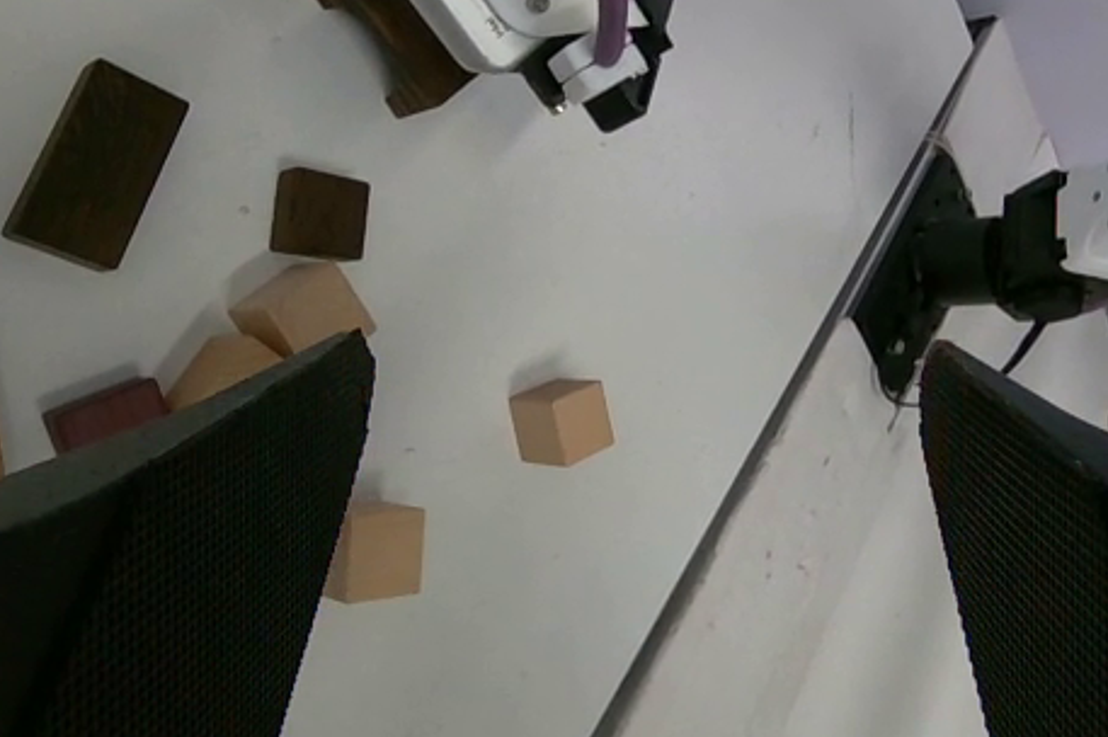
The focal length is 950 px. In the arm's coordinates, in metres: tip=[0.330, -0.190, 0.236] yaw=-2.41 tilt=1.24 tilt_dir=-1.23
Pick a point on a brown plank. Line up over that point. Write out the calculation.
Brown plank: pixel (86, 192)
Where the gripper would land: (135, 380)
Gap right in the picture ≈ -0.024 m
Gap up in the picture ≈ 0.054 m
Picture right, in the arm's axes = (cos(yaw), sin(yaw)) = (cos(-2.41), sin(-2.41)) = (-0.744, -0.668)
Picture up, in the arm's axes = (-sin(yaw), cos(yaw)) = (0.668, -0.744)
Move = gap right × picture right + gap up × picture up = -0.024 × (-0.744, -0.668) + 0.054 × (0.668, -0.744) = (0.054, -0.024) m
Goal = tip + move = (0.330, -0.190) + (0.054, -0.024) = (0.384, -0.214) m
Length of the move = √(0.054² + (-0.024)²) = 0.059 m
Lined up already (within 0.02 m)? 0.059 ≥ 0.02, so no
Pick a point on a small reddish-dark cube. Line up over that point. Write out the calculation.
Small reddish-dark cube: pixel (124, 406)
Where the gripper would land: (135, 380)
Gap right in the picture ≈ -0.007 m
Gap up in the picture ≈ -0.009 m
Picture right, in the arm's axes = (cos(yaw), sin(yaw)) = (cos(-2.41), sin(-2.41)) = (-0.744, -0.668)
Picture up, in the arm's axes = (-sin(yaw), cos(yaw)) = (0.668, -0.744)
Move = gap right × picture right + gap up × picture up = -0.007 × (-0.744, -0.668) + (-0.009) × (0.668, -0.744) = (-0.001, 0.011) m
Goal = tip + move = (0.330, -0.190) + (-0.001, 0.011) = (0.329, -0.179) m
Length of the move = √((-0.001)² + 0.011²) = 0.011 m
Lined up already (within 0.02 m)? 0.011 < 0.02, so yes
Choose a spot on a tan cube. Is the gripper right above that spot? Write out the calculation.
Tan cube: pixel (561, 418)
Where the gripper would land: (135, 380)
Gap right in the picture ≈ 0.158 m
Gap up in the picture ≈ -0.011 m
Picture right, in the arm's axes = (cos(yaw), sin(yaw)) = (cos(-2.41), sin(-2.41)) = (-0.744, -0.668)
Picture up, in the arm's axes = (-sin(yaw), cos(yaw)) = (0.668, -0.744)
Move = gap right × picture right + gap up × picture up = 0.158 × (-0.744, -0.668) + (-0.011) × (0.668, -0.744) = (-0.125, -0.097) m
Goal = tip + move = (0.330, -0.190) + (-0.125, -0.097) = (0.205, -0.287) m
Length of the move = √((-0.125)² + (-0.097)²) = 0.158 m
Lined up (within 0.02 m)? 0.158 ≥ 0.02, so no
